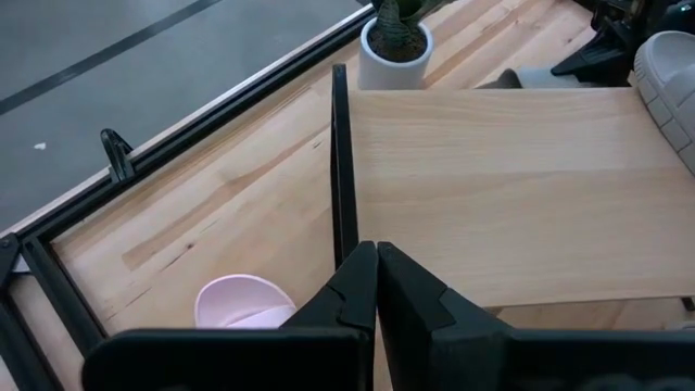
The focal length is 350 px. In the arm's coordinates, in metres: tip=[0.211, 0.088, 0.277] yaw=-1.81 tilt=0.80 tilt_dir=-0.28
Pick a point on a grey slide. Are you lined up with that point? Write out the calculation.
Grey slide: pixel (665, 59)
Spot straight below the gripper: (349, 334)
Error right in the image ≈ 0.279 m
Error up in the image ≈ 0.219 m
Image right, in the arm's axes = (cos(yaw), sin(yaw)) = (cos(-1.81), sin(-1.81)) = (-0.237, -0.972)
Image up, in the arm's axes = (-sin(yaw), cos(yaw)) = (0.972, -0.237)
Move = error right × image right + error up × image up = 0.279 × (-0.237, -0.972) + 0.219 × (0.972, -0.237) = (0.147, -0.323) m
New position = tip + move = (0.211, 0.088) + (0.147, -0.323) = (0.358, -0.235) m
Length of the move = √(0.147² + (-0.323)²) = 0.355 m
Lined up (within 0.02 m)? 0.355 ≥ 0.02, so no
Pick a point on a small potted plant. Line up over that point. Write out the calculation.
Small potted plant: pixel (396, 42)
Spot straight below the gripper: (349, 334)
Error right in the image ≈ 0.055 m
Error up in the image ≈ 0.332 m
Image right, in the arm's axes = (cos(yaw), sin(yaw)) = (cos(-1.81), sin(-1.81)) = (-0.237, -0.972)
Image up, in the arm's axes = (-sin(yaw), cos(yaw)) = (0.972, -0.237)
Move = error right × image right + error up × image up = 0.055 × (-0.237, -0.972) + 0.332 × (0.972, -0.237) = (0.310, -0.132) m
New position = tip + move = (0.211, 0.088) + (0.310, -0.132) = (0.521, -0.044) m
Length of the move = √(0.310² + (-0.132)²) = 0.337 m
Lined up to begin with (within 0.02 m)? 0.337 ≥ 0.02, so no
